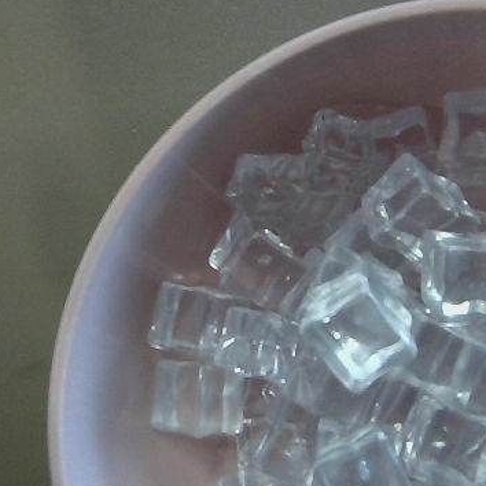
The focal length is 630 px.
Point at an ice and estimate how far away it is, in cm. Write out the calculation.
Location: (197, 401)
Endpoints: (155, 396), (242, 403)
Span in the image = sqrt((242 - 155)^2 + (403 - 396)^2) = 87 px
Actual span: about 2.8 cm
Depth = focal length * actual span / span in the image = 630 * 2.8 / 87 = 20.3 cm
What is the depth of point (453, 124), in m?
0.192
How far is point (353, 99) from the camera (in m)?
0.189
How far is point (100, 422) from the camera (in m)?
0.173
